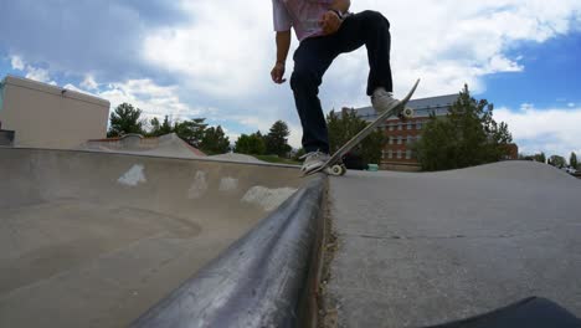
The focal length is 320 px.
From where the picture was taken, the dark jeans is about 161 centimetres away.
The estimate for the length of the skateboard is 74 centimetres.
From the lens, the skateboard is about 155 centimetres away.
